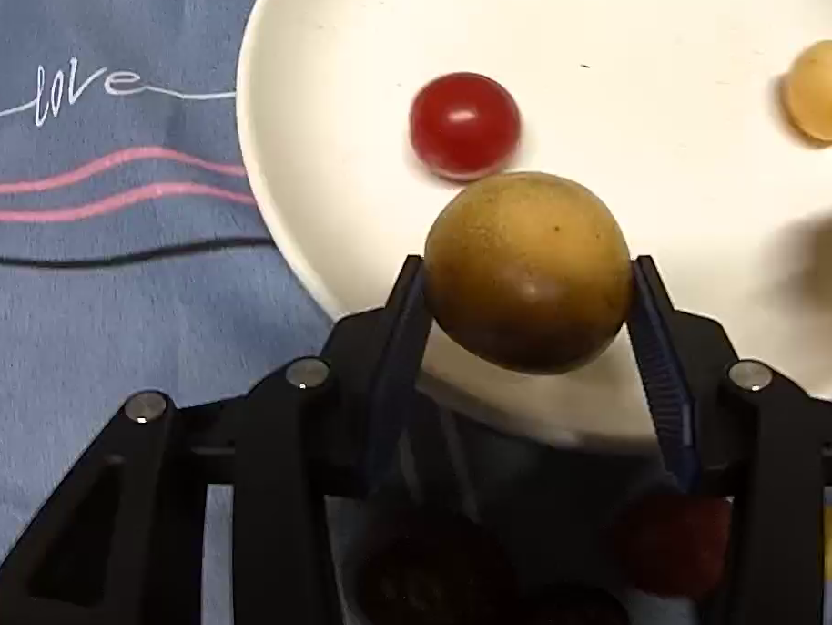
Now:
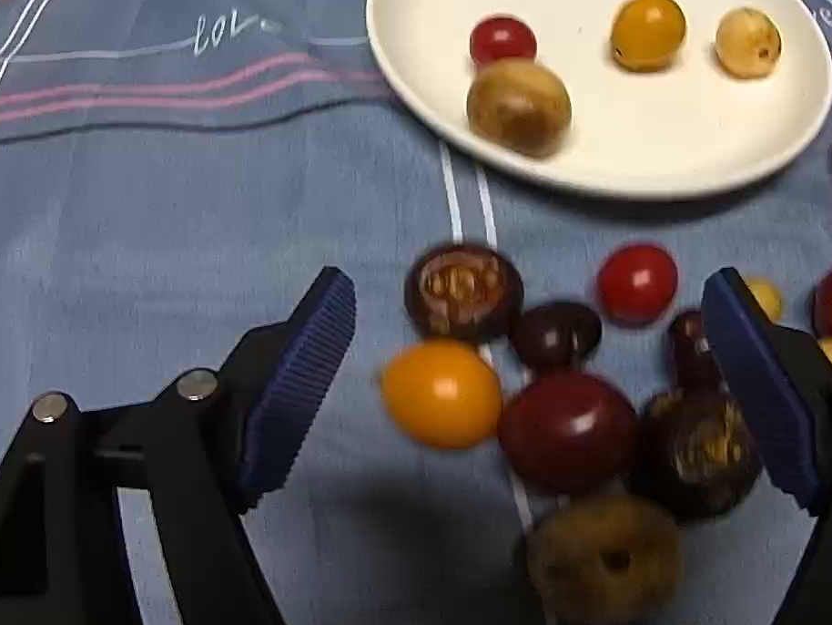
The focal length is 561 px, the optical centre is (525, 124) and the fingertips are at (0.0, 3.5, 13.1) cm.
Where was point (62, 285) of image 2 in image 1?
out of view
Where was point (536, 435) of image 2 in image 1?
out of view
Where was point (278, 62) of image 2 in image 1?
[123, 158]
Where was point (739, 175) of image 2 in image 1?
out of view
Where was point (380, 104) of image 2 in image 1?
[269, 250]
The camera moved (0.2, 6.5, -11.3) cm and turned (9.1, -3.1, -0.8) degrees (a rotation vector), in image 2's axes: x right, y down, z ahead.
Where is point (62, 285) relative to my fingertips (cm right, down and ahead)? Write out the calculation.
Same point in image 1: out of view, so can't triangulate
Depth ~ 17.6 cm
Right of the camera ~ -20.4 cm
Down from the camera ~ 7.1 cm
Offset = (right, down, depth) - fingertips = (-20.4, 7.1, 17.6) - (0.0, 3.5, 13.1) = (-20.4, 3.6, 4.5) cm
Would closing now pinch that exact spot? no
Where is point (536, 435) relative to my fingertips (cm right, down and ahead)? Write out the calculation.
Same point in image 1: out of view, so can't triangulate
Depth ~ 14.0 cm
Right of the camera ~ 0.3 cm
Down from the camera ~ 8.7 cm
Offset = (right, down, depth) - fingertips = (0.3, 8.7, 14.0) - (0.0, 3.5, 13.1) = (0.3, 5.2, 0.9) cm
Would closing now pinch that exact spot? no
